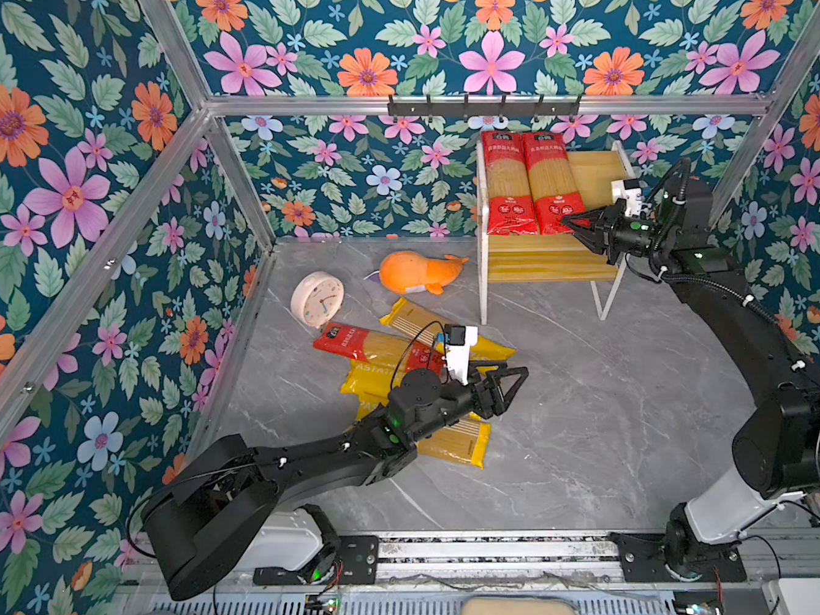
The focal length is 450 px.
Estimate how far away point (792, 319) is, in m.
0.931
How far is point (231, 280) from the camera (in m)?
1.116
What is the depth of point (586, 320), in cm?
106.9
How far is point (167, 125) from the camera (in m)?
0.867
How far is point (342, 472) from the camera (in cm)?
55.8
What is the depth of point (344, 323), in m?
1.069
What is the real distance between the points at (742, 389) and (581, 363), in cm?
33.7
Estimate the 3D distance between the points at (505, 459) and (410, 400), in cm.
36.0
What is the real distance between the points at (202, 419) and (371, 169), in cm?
68.1
